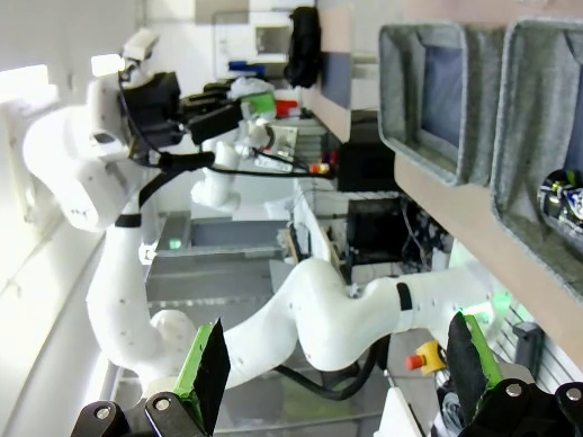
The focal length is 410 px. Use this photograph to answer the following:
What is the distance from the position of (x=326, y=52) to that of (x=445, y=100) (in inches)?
55.16

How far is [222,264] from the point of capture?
5.098 metres

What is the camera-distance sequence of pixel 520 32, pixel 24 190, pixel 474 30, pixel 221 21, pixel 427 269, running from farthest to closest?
pixel 221 21
pixel 427 269
pixel 24 190
pixel 474 30
pixel 520 32

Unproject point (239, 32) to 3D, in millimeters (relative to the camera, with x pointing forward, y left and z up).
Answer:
(5293, 732, 2560)

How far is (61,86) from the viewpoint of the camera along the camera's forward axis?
9.117 ft

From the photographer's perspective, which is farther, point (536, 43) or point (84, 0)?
point (84, 0)

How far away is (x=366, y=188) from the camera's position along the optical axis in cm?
188.4

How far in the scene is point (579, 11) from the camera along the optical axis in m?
0.316

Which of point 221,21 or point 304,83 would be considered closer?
point 304,83

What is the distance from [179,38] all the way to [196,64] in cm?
45.7

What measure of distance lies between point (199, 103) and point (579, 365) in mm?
534

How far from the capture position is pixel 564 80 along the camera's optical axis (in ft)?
1.148

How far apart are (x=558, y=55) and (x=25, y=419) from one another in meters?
2.777

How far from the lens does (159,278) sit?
15.357ft

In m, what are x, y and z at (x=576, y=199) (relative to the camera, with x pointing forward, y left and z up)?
(0.314, -0.259, 0.017)

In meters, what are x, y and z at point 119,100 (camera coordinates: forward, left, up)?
(0.455, 0.206, 0.141)

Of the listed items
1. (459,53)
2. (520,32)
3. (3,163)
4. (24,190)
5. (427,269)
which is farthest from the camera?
(427,269)

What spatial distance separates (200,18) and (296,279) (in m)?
5.433

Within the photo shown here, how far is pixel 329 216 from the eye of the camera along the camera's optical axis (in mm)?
3104

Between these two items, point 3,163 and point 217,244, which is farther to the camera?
point 217,244

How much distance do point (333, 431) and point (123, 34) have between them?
4.784 metres

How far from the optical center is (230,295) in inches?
177.59

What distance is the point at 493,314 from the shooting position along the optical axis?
734 millimetres
